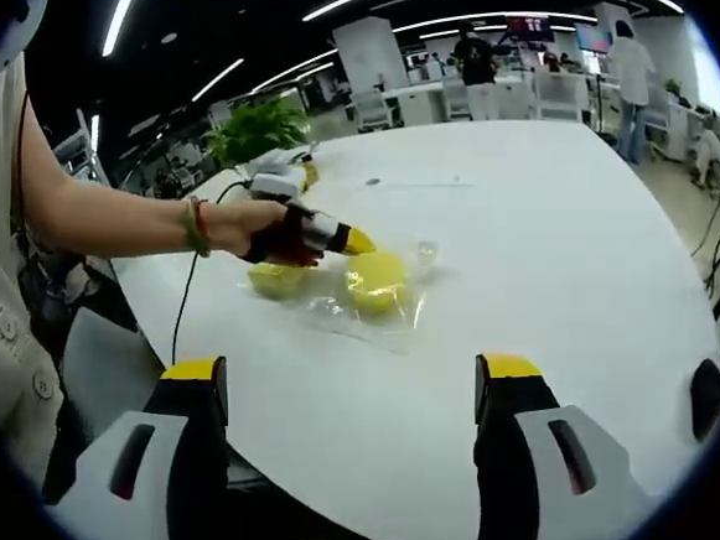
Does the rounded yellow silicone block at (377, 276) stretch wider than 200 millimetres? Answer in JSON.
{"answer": false}

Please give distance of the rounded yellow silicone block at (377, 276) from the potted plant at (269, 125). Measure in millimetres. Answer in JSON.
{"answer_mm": 719}

